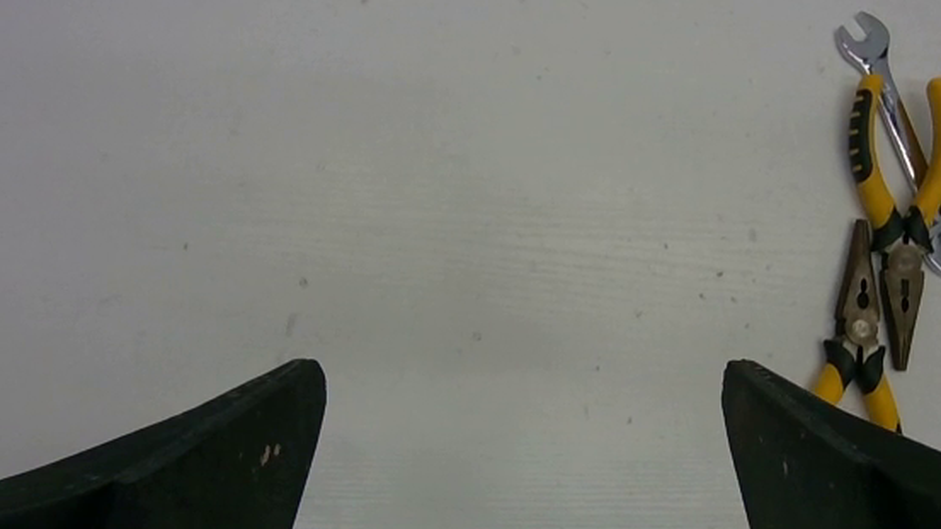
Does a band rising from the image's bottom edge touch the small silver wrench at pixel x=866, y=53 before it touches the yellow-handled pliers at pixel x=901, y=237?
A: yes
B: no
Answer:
B
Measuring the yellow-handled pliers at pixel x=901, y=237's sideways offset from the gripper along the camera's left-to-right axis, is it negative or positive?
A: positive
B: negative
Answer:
A
